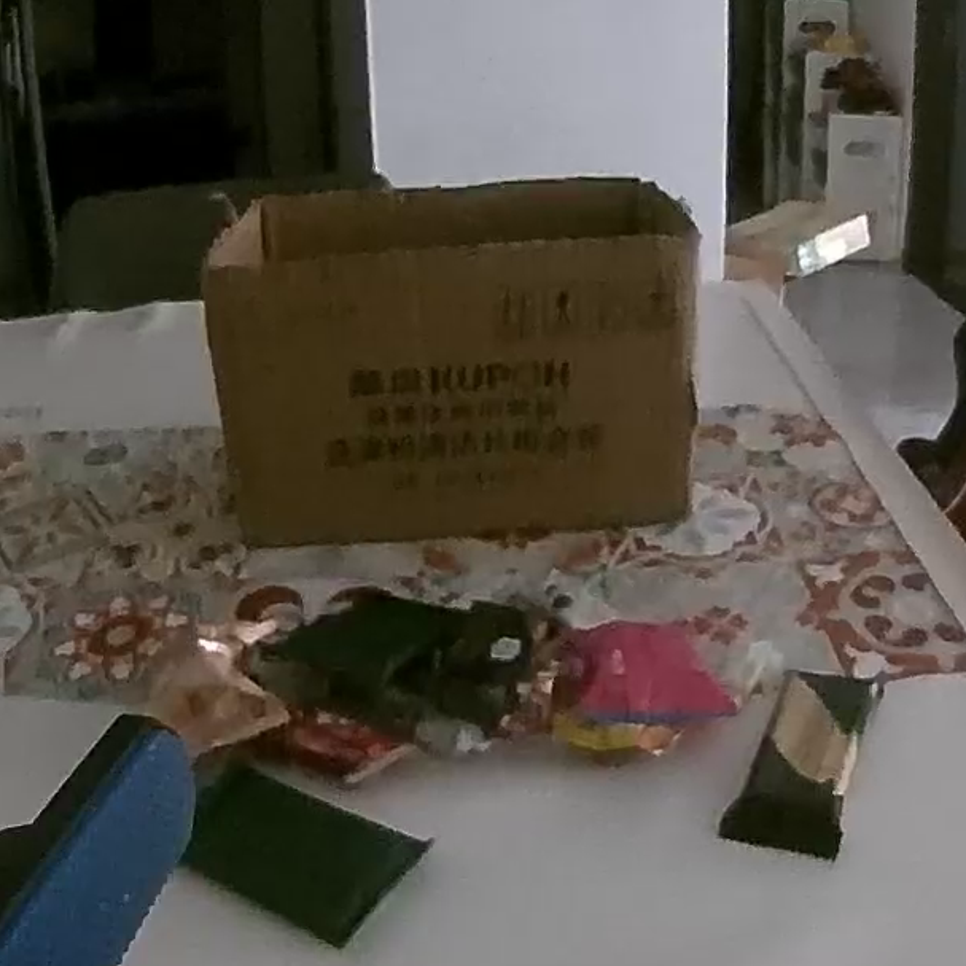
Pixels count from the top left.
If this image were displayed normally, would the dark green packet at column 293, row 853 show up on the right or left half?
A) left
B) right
A) left
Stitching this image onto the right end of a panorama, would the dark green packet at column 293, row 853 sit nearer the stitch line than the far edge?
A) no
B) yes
B) yes
